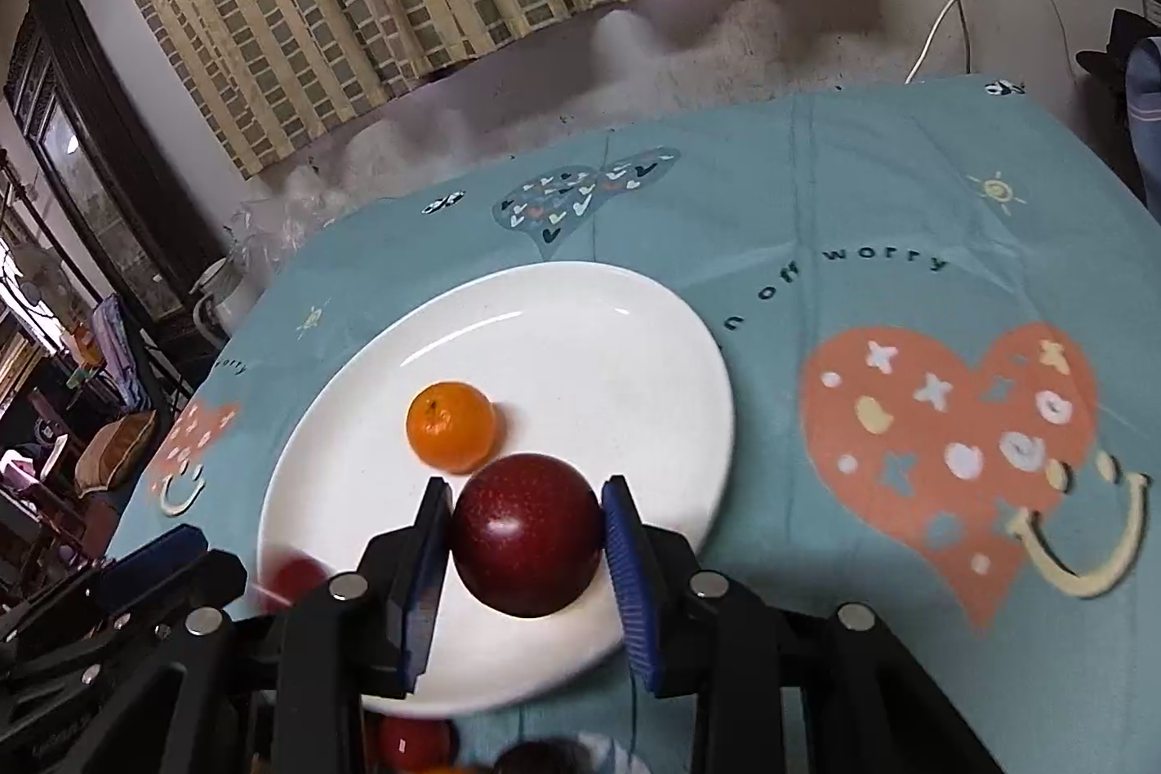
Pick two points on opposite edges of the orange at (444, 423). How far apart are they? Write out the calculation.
Actual size ≈ 4.5 cm
Edge pixels: (407, 412), (494, 439)
Size in pixels = √((494 − 407)² + (439 − 412)²) = 91 px
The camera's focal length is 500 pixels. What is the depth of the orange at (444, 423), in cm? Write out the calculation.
Depth = focal length × actual size ÷ size in pixels = 500 × 4.5 ÷ 91 = 24.7 cm
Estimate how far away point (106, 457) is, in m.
1.31
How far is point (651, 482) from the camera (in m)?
0.20
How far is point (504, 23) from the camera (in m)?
0.67
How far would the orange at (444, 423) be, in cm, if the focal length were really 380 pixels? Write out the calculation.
Depth = focal length × actual size ÷ size in pixels = 380 × 4.5 ÷ 91 = 18.8 cm
